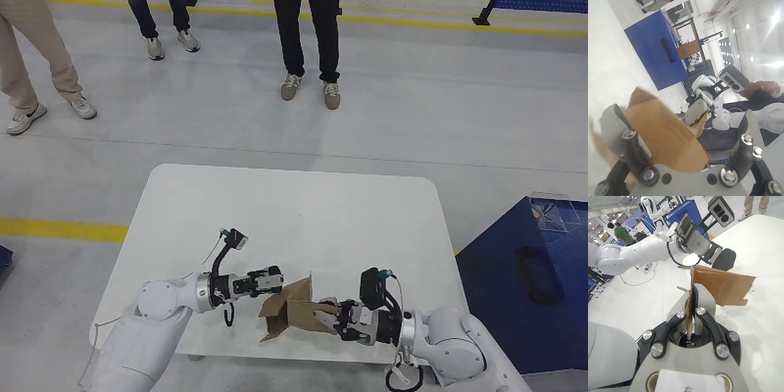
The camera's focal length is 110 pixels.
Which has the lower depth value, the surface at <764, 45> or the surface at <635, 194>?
surface at <635, 194>

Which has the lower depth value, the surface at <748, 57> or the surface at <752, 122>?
surface at <752, 122>

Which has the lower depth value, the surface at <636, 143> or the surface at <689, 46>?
surface at <636, 143>

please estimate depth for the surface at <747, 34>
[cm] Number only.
594.2

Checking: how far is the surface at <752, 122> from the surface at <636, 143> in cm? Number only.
10.1

